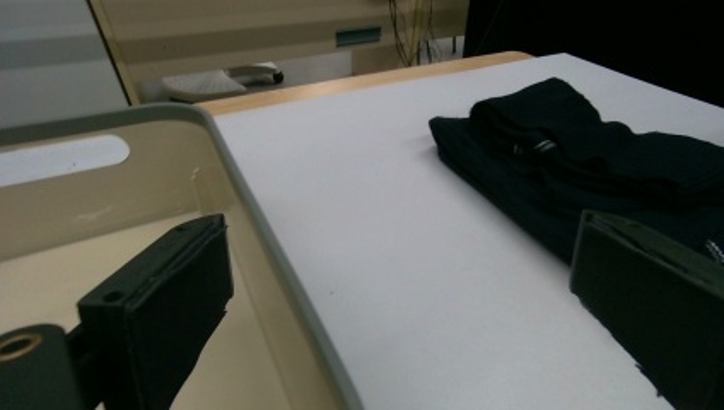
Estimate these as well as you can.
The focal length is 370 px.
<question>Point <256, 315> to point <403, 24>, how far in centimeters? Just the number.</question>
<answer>167</answer>
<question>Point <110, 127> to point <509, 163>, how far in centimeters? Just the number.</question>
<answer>30</answer>
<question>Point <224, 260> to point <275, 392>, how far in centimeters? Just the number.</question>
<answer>13</answer>
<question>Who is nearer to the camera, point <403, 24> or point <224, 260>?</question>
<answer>point <224, 260></answer>
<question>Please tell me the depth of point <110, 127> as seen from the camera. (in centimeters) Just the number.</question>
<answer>24</answer>
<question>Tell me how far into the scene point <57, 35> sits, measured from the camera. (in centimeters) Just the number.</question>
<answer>108</answer>
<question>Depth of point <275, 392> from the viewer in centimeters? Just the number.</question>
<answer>19</answer>
